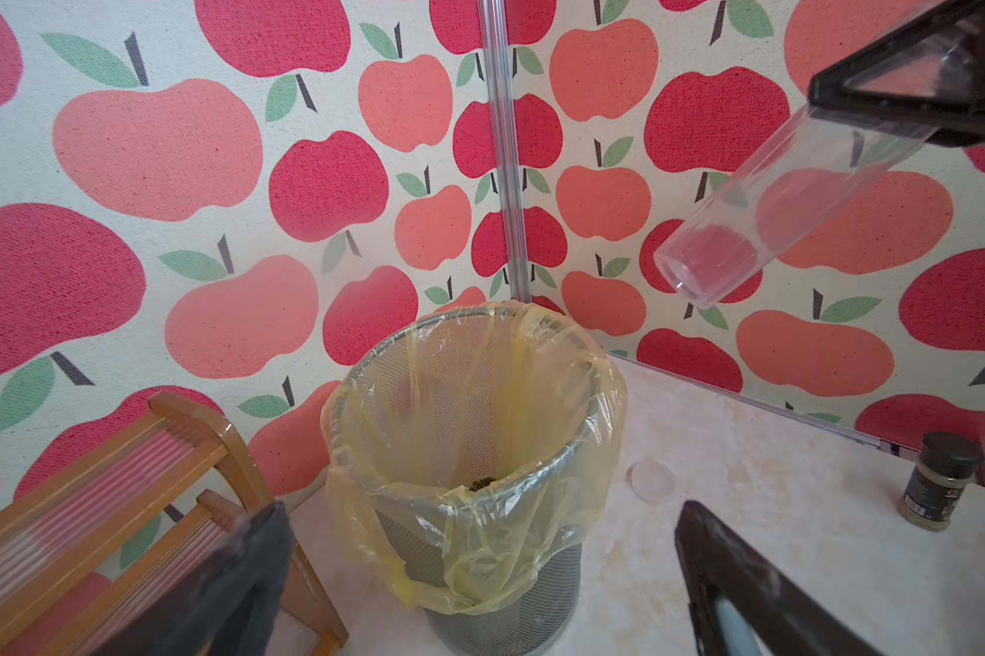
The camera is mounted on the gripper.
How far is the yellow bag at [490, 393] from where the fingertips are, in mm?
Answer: The yellow bag at [490, 393] is 385 millimeters away.
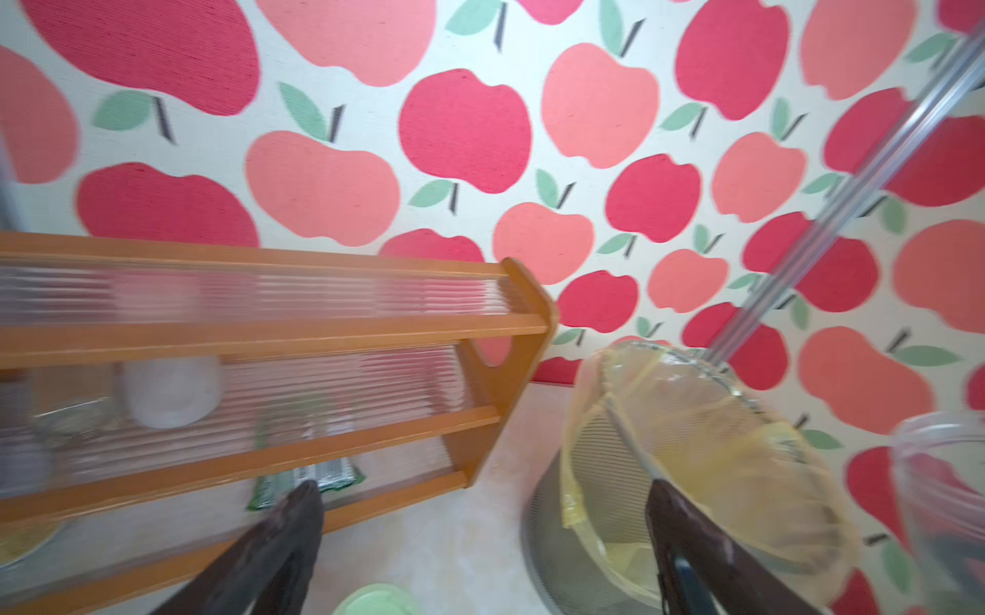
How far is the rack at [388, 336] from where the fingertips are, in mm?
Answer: The rack at [388, 336] is 174 millimeters away.
